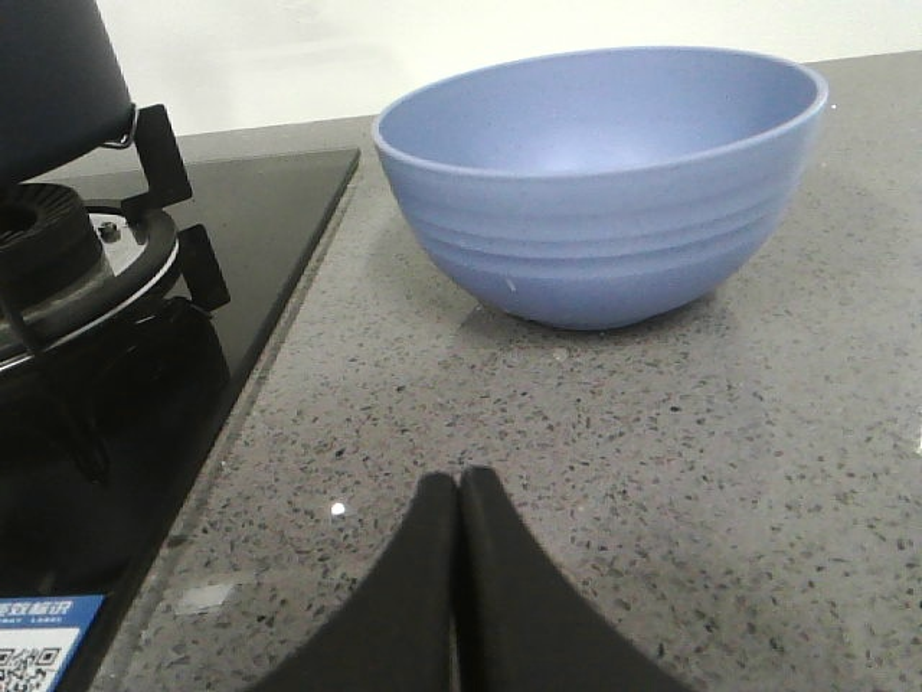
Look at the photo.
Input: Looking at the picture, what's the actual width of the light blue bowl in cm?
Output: 12.1
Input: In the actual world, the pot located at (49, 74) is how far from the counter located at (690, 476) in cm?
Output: 27.2
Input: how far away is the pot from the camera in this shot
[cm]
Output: 27.3
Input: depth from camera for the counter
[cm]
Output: 18.8
